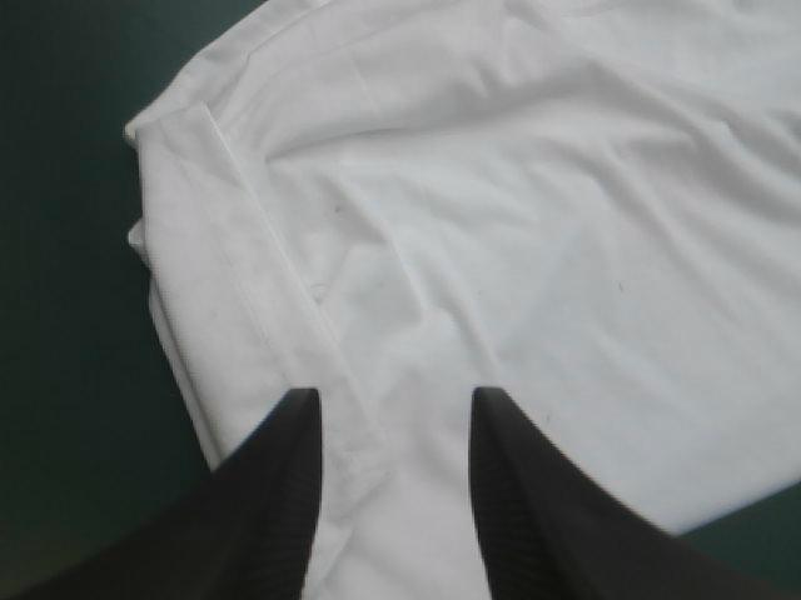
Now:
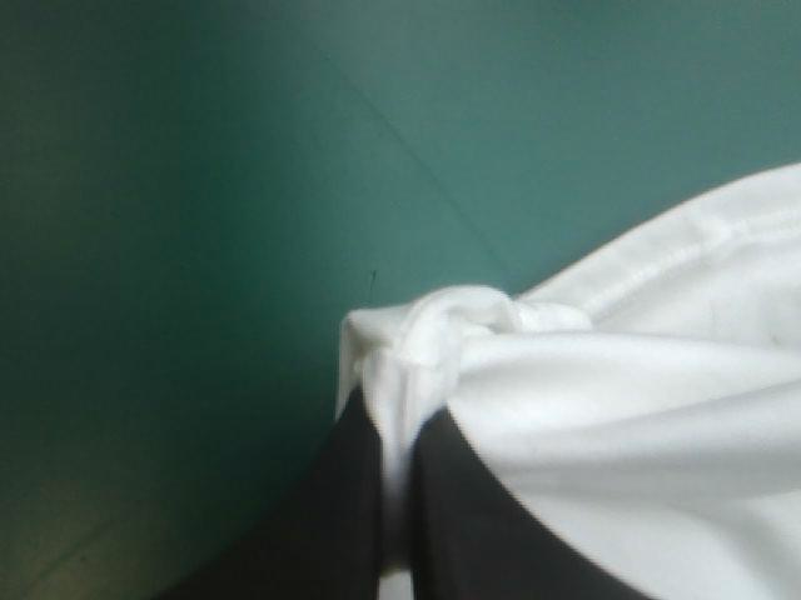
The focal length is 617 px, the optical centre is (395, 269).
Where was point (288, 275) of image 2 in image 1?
[103, 107]
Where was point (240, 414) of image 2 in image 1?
[86, 187]
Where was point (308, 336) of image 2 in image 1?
[122, 139]
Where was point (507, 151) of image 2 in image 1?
[234, 19]
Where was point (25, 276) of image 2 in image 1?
out of view
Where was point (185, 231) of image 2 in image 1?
[32, 94]
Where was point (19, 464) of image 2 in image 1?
out of view
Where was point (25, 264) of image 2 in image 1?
out of view
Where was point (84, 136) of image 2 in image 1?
out of view
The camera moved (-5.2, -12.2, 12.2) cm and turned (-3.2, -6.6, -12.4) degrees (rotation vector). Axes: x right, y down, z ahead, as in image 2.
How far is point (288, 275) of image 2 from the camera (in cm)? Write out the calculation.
Match in image 1: (103, 107)
Lens distortion: small
With the camera's turn undone = (103, 107) rotated by (3.2, 6.6, 12.4) degrees = (224, 27)
Parallax in y = 27 - 275 = -248 px
Pixels from centre = 27 - 269 = -242 px
Depth = (focal length × move down - pixels from centre × move ahead) / parallax = (617 × (-12.2) - (-242) × 12.2) / (-248) = (-7527.4 - (-2952.4)) / (-248) = -4575 / (-248) = 18.4 cm
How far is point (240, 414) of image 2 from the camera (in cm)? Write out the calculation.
Match in image 1: (86, 187)
Lens distortion: small
With the camera's turn undone = (86, 187) rotated by (3.2, 6.6, 12.4) degrees = (194, 102)
Parallax in y = 102 - 414 = -312 px
Pixels from centre = 102 - 269 = -167 px
Depth = (focal length × move down - pixels from centre × move ahead) / parallax = (617 × (-12.2) - (-167) × 12.2) / (-312) = (-7527.4 - (-2037.4)) / (-312) = -5490 / (-312) = 17.6 cm
